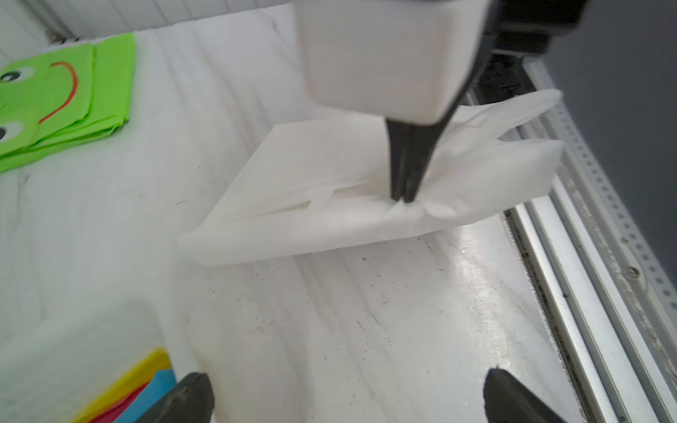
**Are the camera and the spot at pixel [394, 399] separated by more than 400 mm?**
no

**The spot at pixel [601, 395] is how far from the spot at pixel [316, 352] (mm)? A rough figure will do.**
The spot at pixel [316, 352] and the spot at pixel [601, 395] sit about 233 mm from each other.

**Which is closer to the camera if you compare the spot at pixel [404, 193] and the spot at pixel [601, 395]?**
In the comparison between the spot at pixel [404, 193] and the spot at pixel [601, 395], the closer to the camera is the spot at pixel [404, 193].

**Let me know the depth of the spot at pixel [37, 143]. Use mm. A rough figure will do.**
The camera sees the spot at pixel [37, 143] at a depth of 400 mm.

